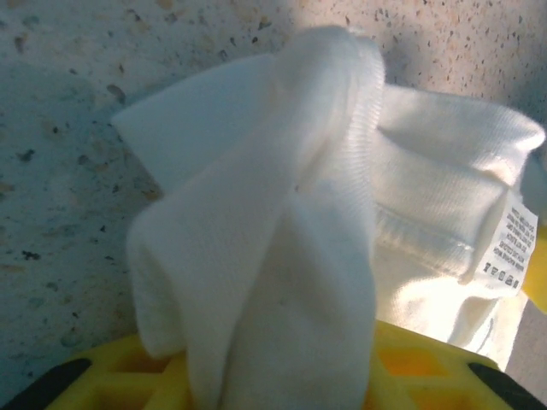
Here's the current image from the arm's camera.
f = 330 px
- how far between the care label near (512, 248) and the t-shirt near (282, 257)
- Around 112 mm.
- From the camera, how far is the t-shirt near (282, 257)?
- Around 65 mm.
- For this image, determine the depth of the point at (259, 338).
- Around 62 mm.
